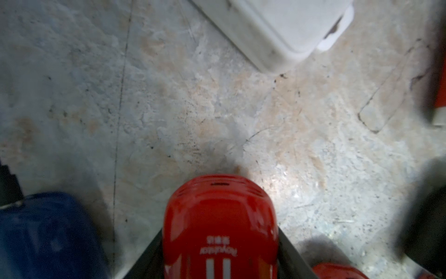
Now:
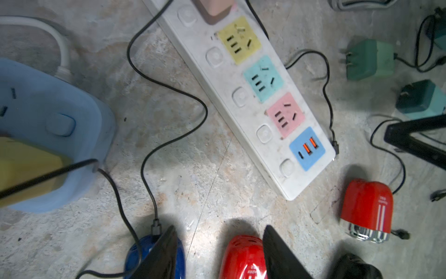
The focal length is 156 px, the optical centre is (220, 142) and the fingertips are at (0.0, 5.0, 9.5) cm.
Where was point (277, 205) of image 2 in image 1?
[280, 106]
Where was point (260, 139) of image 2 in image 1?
out of view
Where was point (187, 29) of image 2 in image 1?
out of view
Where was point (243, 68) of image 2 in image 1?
out of view
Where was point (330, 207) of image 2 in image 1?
[408, 92]
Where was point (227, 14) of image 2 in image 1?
out of view
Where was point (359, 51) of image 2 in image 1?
out of view
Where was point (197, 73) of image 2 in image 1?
out of view
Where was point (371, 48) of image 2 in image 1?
out of view
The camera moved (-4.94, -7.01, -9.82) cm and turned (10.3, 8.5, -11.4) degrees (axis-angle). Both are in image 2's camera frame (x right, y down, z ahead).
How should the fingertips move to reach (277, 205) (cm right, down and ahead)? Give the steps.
In image 1: (280, 106)
Lens distortion: small, but non-square pixels can throw off triangulation
Estimated depth ≈ 19.3 cm
Right of the camera ≈ 7.1 cm
Down from the camera ≈ 7.3 cm
Offset = (right, down, depth) - fingertips = (7.1, 7.3, 19.3) - (0.0, 5.0, 9.5) = (7.1, 2.3, 9.8) cm
If I closed now, would that point be between the fingertips? no
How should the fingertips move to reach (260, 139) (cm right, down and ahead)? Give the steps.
In image 1: out of view, so can't triangulate
Estimated depth ≈ 15.7 cm
Right of the camera = (x - centre x) × depth / focal length = (260 - 220) × 15.7 / 156 = 4.0 cm
Down from the camera = (y - centre y) × depth / focal length = (139 - 142) × 15.7 / 156 = -0.3 cm
Offset = (right, down, depth) - fingertips = (4.0, -0.3, 15.7) - (0.0, 5.0, 9.5) = (4.0, -5.3, 6.2) cm
If I closed now, would that point be between the fingertips? no
